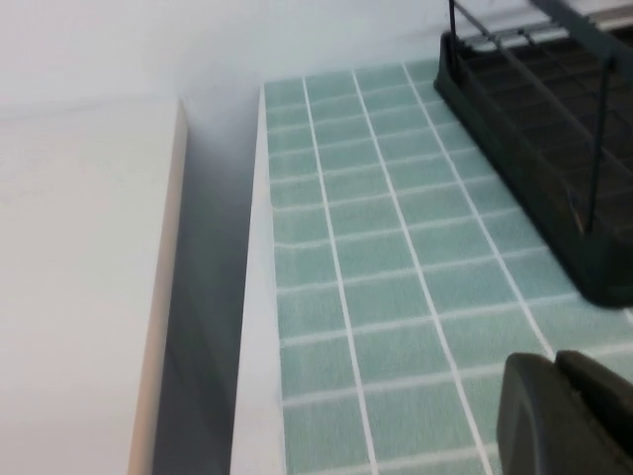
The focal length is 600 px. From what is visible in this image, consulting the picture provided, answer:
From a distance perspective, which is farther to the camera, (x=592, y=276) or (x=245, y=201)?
(x=245, y=201)

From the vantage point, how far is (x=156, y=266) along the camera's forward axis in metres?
0.420

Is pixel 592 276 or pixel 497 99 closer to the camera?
pixel 592 276

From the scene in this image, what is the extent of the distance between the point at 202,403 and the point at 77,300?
0.555 metres

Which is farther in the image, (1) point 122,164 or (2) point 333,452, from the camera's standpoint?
(1) point 122,164

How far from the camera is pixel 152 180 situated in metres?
0.510

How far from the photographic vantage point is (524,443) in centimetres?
10.0

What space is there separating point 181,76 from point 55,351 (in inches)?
13.82

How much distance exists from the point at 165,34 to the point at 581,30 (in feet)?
1.404

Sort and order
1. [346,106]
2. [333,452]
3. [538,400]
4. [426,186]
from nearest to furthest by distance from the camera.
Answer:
[538,400] → [333,452] → [426,186] → [346,106]

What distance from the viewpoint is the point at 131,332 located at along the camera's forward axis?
1.216ft

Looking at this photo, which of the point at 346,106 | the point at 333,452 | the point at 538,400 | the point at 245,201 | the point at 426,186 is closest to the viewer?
the point at 538,400

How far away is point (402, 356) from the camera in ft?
1.072

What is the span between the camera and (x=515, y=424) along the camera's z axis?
106 millimetres

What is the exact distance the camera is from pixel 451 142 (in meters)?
0.492

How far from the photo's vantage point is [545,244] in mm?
377

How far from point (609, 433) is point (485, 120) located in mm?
414

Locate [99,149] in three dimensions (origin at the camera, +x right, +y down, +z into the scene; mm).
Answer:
(-204, -87, 563)

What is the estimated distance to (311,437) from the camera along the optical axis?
0.969ft

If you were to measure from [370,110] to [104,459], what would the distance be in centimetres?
37.4

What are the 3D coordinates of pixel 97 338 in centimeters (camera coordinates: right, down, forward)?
(-13.5, 5.8, 36.9)

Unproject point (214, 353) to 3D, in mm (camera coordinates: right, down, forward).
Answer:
(-149, 157, 858)

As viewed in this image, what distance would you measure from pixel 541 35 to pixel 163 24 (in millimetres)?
374
